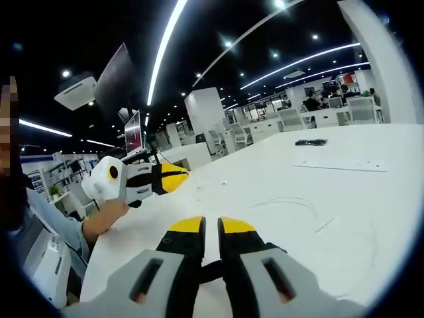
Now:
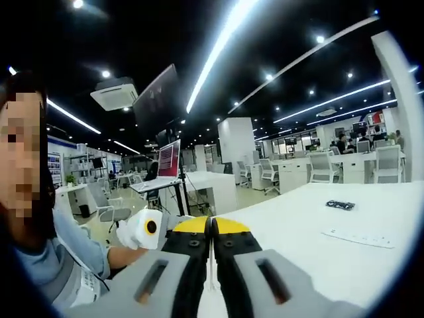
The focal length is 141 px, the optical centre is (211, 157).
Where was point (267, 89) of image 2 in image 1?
[228, 57]
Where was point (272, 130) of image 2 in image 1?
[241, 98]
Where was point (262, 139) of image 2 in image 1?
[231, 107]
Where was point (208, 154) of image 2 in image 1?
[181, 132]
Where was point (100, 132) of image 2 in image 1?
[71, 135]
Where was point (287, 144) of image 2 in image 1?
[257, 108]
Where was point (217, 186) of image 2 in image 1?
[191, 156]
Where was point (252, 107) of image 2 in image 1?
[215, 77]
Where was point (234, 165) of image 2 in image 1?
[207, 136]
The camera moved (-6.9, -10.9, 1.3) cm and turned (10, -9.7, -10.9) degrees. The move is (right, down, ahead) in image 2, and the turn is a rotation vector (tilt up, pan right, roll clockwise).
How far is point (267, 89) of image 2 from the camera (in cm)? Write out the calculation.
Match in image 1: (228, 57)
Lens distortion: too large to triangulate
Estimated depth ≈ 336.7 cm
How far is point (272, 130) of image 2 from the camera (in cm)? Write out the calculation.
Match in image 1: (241, 98)
Lens distortion: too large to triangulate
Estimated depth ≈ 508.0 cm
